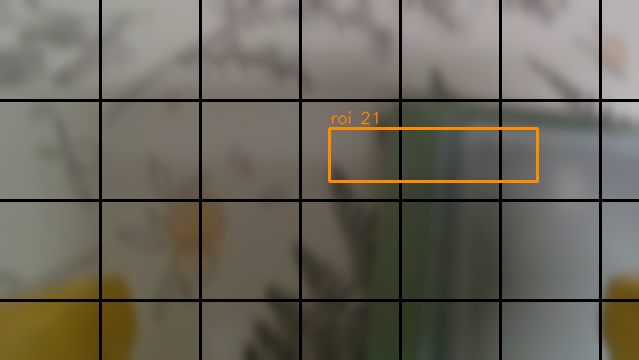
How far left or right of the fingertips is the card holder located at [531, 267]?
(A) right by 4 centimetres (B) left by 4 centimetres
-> (A)
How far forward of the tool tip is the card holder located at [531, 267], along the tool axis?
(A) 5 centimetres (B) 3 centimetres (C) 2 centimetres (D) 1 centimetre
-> (B)
